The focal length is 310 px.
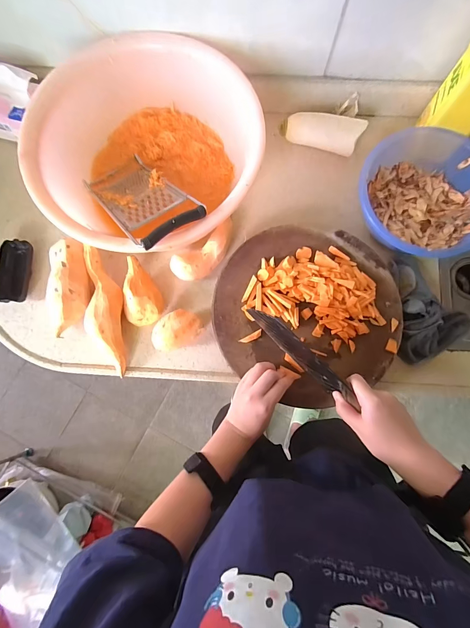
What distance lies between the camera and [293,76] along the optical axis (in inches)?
21.47

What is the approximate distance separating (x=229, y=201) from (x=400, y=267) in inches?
12.67

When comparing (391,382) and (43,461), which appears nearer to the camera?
(391,382)

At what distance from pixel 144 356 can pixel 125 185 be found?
0.306 metres

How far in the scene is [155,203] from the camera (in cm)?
48.2

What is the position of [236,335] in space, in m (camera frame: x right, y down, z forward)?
(0.003, 0.034, 0.498)

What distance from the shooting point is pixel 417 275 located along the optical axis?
1.795 ft

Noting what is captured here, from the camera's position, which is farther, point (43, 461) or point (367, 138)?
point (43, 461)

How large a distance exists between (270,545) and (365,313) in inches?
14.24

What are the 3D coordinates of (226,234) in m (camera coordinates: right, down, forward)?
(-0.014, -0.134, 0.526)

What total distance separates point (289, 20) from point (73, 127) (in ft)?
1.262

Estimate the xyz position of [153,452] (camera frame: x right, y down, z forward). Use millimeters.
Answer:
(-335, 568, 1270)

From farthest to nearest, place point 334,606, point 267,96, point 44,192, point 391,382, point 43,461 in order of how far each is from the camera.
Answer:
1. point 43,461
2. point 267,96
3. point 391,382
4. point 44,192
5. point 334,606

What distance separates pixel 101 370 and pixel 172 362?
0.122 meters

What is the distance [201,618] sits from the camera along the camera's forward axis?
195mm

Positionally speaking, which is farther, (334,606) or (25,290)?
(25,290)

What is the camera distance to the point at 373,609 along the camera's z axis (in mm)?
192

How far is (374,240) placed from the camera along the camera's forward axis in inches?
22.22

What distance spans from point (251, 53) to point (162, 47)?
0.481ft

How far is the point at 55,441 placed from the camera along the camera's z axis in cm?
126.0

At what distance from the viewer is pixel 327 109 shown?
23.13 inches

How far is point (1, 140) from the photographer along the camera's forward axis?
61.7 cm

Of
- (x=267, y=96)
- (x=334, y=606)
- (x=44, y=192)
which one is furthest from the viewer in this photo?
(x=267, y=96)
